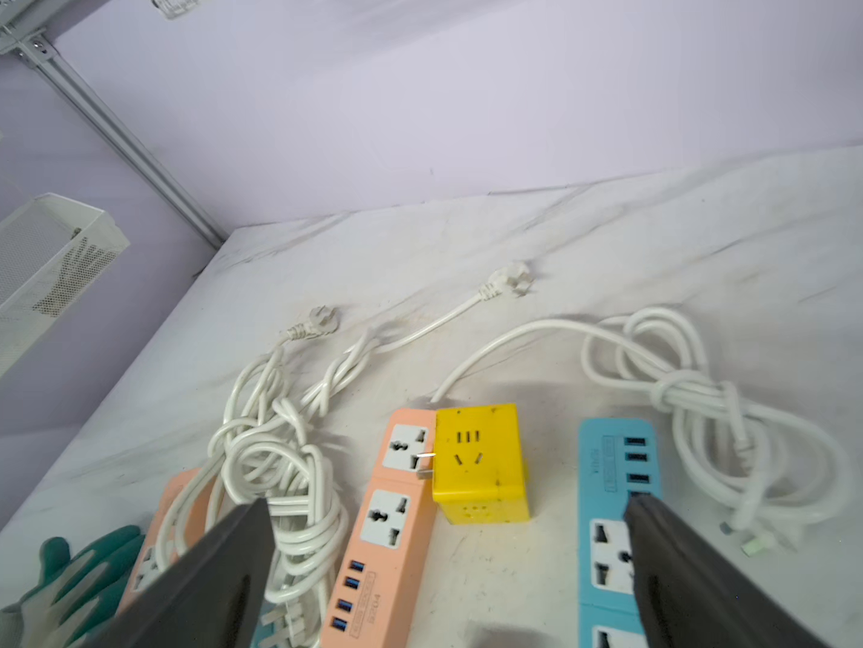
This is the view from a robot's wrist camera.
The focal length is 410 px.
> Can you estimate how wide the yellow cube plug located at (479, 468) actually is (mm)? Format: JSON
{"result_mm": 62}
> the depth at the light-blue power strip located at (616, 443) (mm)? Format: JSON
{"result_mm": 272}
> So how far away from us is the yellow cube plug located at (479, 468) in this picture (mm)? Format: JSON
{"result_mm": 273}
